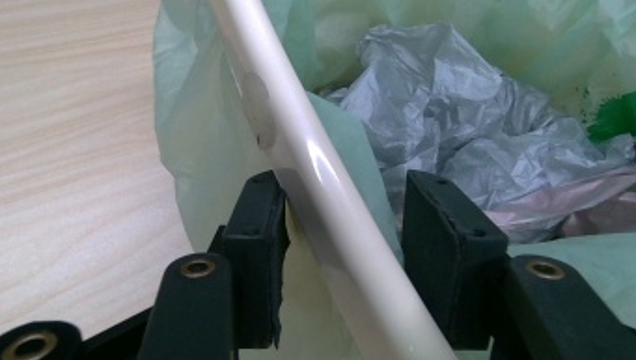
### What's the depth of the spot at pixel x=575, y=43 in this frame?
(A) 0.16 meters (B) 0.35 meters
A

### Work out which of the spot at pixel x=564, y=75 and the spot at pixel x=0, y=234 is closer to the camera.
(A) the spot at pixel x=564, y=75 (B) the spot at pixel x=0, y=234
A

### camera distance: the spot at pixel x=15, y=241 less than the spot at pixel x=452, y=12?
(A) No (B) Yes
A

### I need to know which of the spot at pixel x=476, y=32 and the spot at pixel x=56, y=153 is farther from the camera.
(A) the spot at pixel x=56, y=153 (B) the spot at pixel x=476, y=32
A

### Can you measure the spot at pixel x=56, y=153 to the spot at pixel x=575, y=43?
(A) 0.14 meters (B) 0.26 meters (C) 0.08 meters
B

